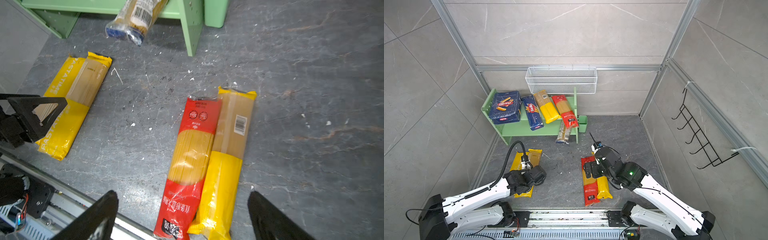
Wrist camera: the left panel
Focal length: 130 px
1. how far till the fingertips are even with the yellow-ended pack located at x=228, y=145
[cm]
16.1 cm
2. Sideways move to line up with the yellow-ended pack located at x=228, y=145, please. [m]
right by 0.087 m
